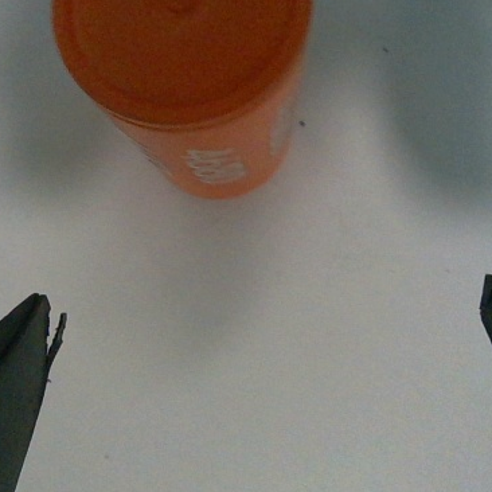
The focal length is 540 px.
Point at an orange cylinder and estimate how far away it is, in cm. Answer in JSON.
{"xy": [180, 10], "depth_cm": 9.5}
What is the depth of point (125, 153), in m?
0.176
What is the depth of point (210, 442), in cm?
15.6
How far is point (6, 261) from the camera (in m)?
0.171
